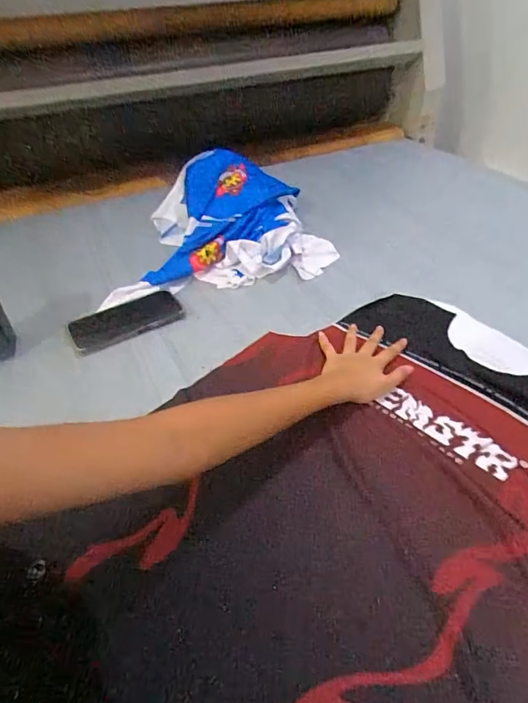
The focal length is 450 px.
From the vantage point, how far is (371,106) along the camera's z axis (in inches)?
57.07

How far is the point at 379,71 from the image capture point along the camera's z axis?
1.318 m

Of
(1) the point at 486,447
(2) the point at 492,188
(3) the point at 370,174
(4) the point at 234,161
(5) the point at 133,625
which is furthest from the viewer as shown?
(3) the point at 370,174

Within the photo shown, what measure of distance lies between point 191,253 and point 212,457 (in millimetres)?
485

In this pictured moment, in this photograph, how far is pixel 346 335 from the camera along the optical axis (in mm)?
670

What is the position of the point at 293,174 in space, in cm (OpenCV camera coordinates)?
(8.6, -52.1, 131.7)

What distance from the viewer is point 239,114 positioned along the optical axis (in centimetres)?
135.3

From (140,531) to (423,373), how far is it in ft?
1.325

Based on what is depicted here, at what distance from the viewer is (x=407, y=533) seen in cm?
44.0

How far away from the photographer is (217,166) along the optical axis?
37.42 inches

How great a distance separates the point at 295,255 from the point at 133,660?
65.9cm

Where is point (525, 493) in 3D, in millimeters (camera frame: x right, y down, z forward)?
(272, 148, 466)

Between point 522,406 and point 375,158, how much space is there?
99.8cm

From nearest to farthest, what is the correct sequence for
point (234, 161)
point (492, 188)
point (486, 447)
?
point (486, 447), point (234, 161), point (492, 188)

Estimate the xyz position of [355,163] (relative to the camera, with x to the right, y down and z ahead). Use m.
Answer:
(0.270, -0.553, 1.315)

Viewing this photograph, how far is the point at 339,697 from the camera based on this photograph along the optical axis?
0.343m

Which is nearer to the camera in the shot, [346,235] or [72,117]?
[72,117]

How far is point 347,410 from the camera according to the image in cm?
56.1

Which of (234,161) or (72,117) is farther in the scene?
(72,117)

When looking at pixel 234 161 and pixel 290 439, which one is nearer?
pixel 290 439

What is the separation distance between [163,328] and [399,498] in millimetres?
423

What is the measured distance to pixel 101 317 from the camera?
705 millimetres

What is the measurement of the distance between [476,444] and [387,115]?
52.40 inches
